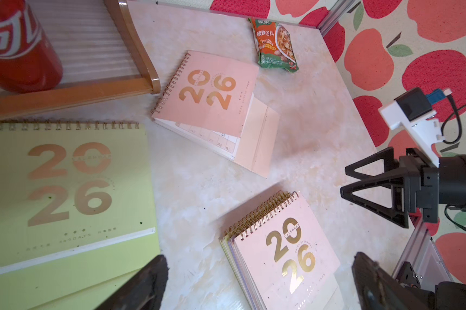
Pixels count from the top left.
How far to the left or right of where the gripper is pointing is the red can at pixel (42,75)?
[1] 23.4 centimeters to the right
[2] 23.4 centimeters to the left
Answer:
[2]
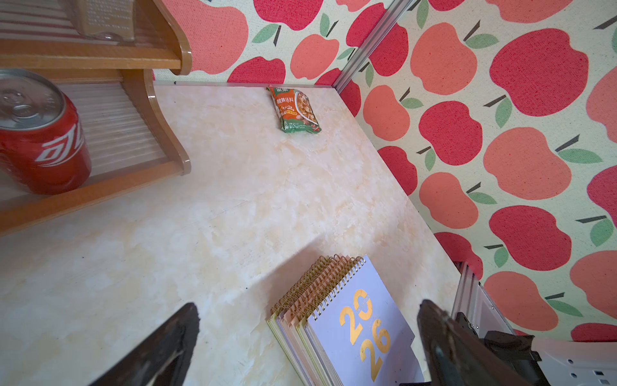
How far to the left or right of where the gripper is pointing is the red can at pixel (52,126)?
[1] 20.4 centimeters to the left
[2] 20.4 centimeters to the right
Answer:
[1]
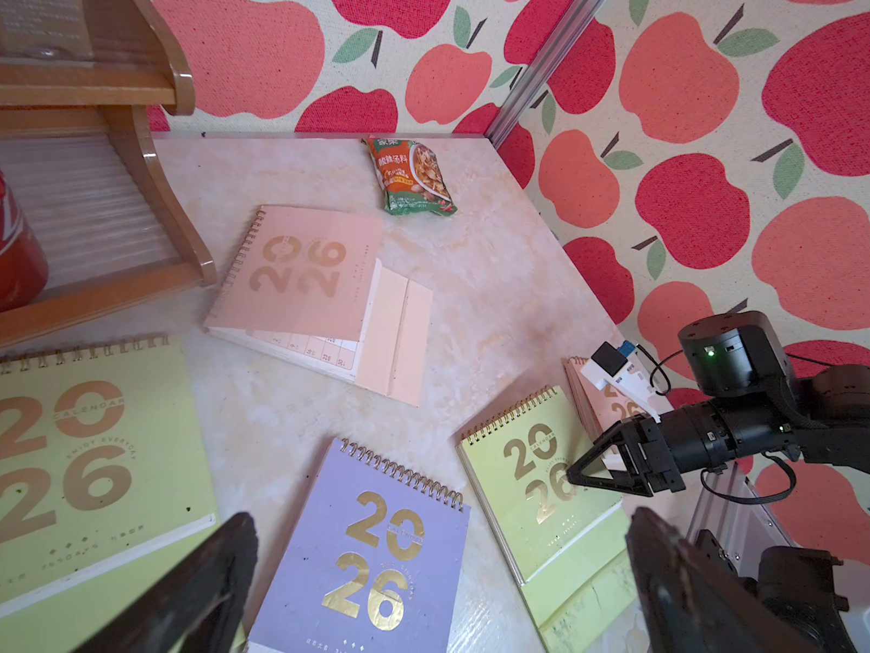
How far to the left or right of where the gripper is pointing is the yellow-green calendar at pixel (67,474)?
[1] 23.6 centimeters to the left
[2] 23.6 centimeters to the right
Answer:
[1]
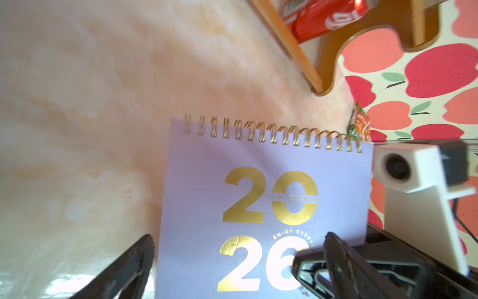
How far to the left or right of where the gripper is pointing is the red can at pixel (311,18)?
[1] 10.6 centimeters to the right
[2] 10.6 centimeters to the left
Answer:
[1]
